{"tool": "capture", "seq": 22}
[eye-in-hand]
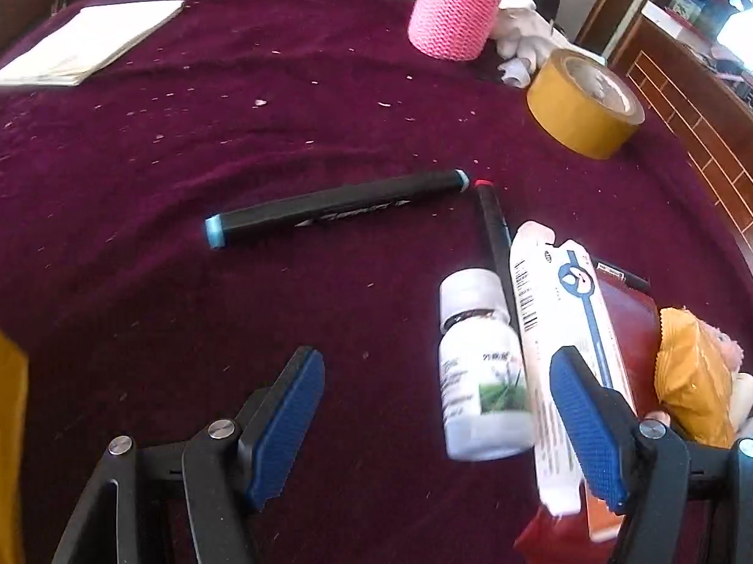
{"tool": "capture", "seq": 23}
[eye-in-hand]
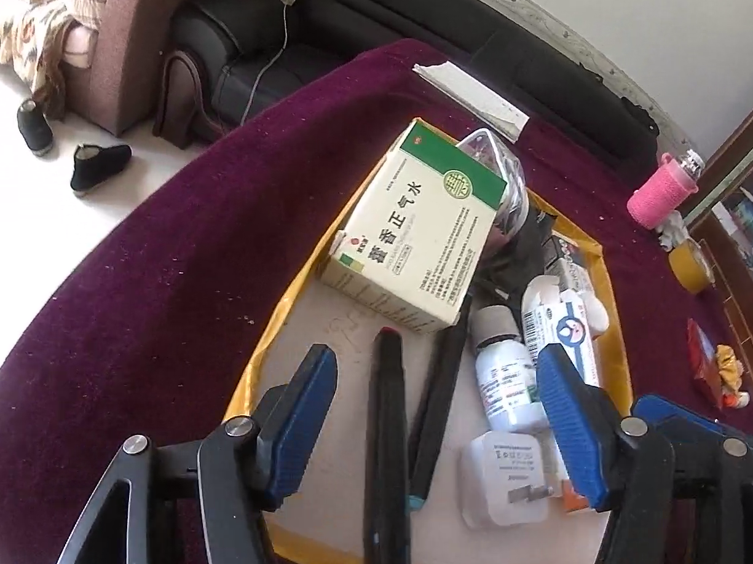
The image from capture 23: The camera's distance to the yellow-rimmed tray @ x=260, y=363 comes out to 0.119 m.
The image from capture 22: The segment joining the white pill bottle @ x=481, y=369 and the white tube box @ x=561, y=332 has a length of 0.039 m.
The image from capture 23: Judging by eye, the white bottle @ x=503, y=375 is 0.192 m from the camera.
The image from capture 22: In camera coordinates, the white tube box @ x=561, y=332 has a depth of 0.148 m.
